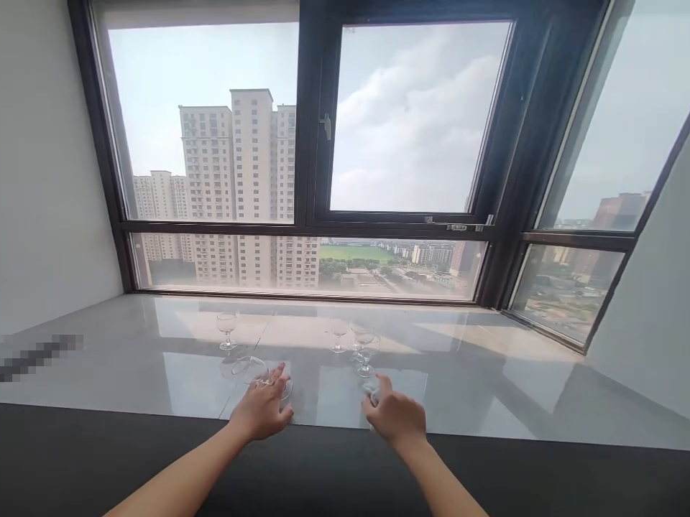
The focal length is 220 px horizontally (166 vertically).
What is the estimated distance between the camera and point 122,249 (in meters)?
0.923

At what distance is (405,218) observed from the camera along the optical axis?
105.6cm

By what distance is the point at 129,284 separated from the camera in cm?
99.7

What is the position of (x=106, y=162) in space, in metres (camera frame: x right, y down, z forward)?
(-1.000, -0.543, 0.779)

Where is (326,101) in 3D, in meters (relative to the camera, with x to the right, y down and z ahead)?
(-0.073, -0.801, 0.860)

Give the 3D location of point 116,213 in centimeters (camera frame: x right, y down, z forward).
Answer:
(-104.4, -27.7, 85.9)

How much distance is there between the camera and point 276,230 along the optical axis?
1107 millimetres

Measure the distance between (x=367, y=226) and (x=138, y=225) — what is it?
1112 millimetres

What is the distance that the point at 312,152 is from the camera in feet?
2.889

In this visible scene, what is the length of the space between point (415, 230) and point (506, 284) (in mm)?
497

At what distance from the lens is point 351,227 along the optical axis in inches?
41.89

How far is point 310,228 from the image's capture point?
97.1 cm

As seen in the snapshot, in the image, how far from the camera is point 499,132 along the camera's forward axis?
38.23 inches

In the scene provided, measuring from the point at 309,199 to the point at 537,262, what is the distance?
3.346 feet

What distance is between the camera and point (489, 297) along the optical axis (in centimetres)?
117.1

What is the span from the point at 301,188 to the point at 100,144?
2.814 feet
